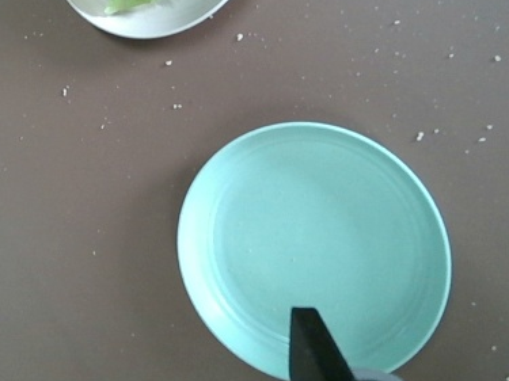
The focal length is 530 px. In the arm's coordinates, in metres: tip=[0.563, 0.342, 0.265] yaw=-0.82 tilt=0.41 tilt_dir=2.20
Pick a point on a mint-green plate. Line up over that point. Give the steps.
Mint-green plate: pixel (304, 214)
Spot straight below the gripper: (293, 183)
Error right in the picture ≈ 0.008 m
Error up in the picture ≈ -0.024 m
Picture right, in the arm's axes = (cos(yaw), sin(yaw)) = (cos(-0.82), sin(-0.82)) = (0.682, -0.731)
Picture up, in the arm's axes = (-sin(yaw), cos(yaw)) = (0.731, 0.682)
Move = error right × picture right + error up × picture up = 0.008 × (0.682, -0.731) + (-0.024) × (0.731, 0.682) = (-0.012, -0.022) m
New position = tip + move = (0.563, 0.342) + (-0.012, -0.022) = (0.551, 0.320) m
Length of the move = √((-0.012)² + (-0.022)²) = 0.025 m
Lined up before the move (within 0.02 m)? 0.025 ≥ 0.02, so no
